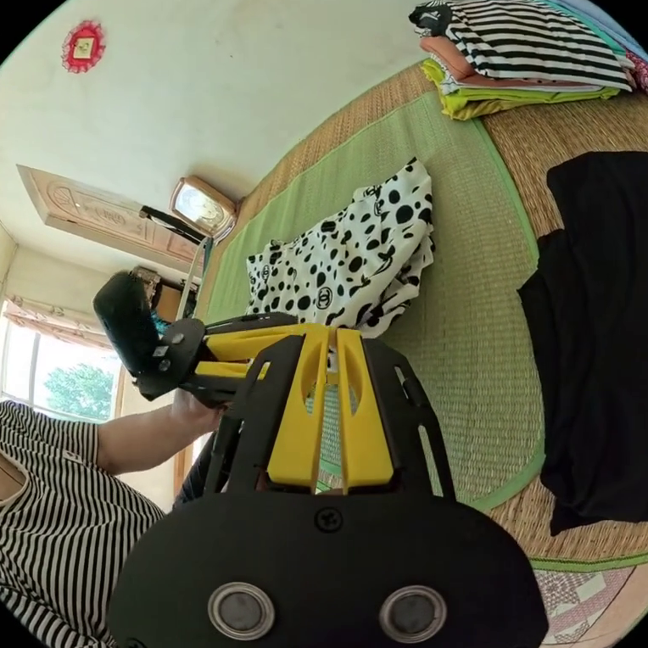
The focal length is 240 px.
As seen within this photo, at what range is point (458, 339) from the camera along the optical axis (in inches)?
7.99

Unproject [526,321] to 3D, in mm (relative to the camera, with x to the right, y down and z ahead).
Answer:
(172, -4, 159)

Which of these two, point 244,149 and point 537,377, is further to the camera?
point 244,149

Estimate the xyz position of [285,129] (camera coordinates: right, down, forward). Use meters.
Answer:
(-0.132, -0.668, 0.659)

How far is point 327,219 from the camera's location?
1.339ft

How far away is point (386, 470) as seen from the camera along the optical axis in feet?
0.192

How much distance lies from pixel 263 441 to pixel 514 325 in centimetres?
21.2

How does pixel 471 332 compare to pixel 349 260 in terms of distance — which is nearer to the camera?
pixel 471 332

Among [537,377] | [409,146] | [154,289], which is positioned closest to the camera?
[537,377]

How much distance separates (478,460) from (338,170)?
0.549 m

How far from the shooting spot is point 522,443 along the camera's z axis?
132 mm

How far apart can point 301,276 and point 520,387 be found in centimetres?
36.1

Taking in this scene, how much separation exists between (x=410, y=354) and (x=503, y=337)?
9.4 cm

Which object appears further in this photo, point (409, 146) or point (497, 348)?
point (409, 146)

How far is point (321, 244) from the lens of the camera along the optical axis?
1.301ft

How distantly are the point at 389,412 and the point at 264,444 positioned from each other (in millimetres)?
42

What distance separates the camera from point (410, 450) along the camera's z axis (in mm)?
62

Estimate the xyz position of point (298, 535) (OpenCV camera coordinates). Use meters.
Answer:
(-0.006, 0.046, 0.039)

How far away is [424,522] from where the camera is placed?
40 millimetres

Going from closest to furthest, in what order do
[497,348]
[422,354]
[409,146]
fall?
[497,348]
[422,354]
[409,146]

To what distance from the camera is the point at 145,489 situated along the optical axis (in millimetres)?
2093

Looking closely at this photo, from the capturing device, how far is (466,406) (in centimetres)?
17.8
